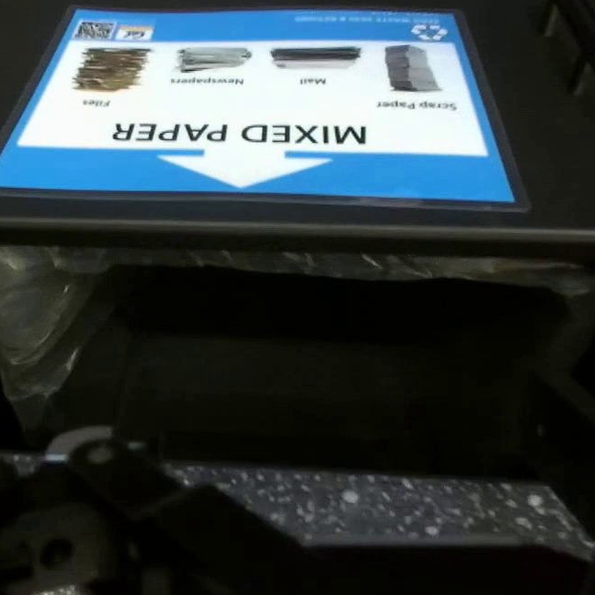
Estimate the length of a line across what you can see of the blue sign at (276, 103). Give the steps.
Real size: about 27.9 cm
Edges: (29, 97), (486, 109)
Apparent size = sqrt((486 - 29)^2 + (109 - 97)^2) = 457 px
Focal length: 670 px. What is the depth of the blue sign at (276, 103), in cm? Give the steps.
Depth = focal length * real size / apparent size = 670 * 27.9 / 457 = 40.9 cm
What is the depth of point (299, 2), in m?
0.500
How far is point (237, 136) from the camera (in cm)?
38.3
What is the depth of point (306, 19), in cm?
48.0
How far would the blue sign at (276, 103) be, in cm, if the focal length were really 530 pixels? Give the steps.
Depth = focal length * real size / apparent size = 530 * 27.9 / 457 = 32.4 cm
